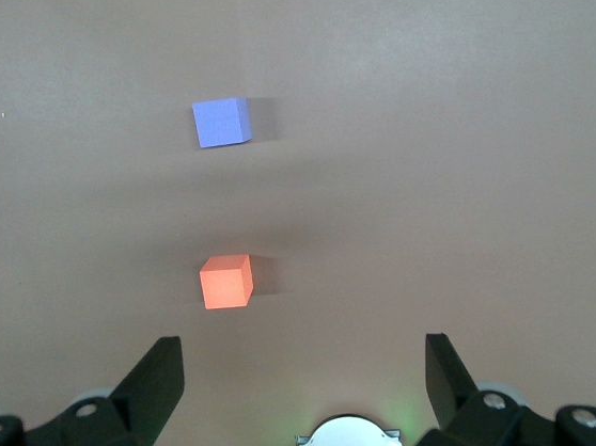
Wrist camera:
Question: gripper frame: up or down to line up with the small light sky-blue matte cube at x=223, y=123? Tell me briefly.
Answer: Move up.

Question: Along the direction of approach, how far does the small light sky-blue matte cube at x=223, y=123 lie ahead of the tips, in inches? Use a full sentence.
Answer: In the gripper's forward direction, the gap from the tips to the small light sky-blue matte cube at x=223, y=123 measures 16.0 in.

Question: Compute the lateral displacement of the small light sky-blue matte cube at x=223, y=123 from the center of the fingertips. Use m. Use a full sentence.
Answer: The left-right offset of the small light sky-blue matte cube at x=223, y=123 with respect to the end effector is 0.130 m left.

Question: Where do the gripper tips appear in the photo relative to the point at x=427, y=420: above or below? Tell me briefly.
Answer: In the photo, the gripper tips are above the point at x=427, y=420.

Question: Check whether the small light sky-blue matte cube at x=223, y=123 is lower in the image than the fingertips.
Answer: No.

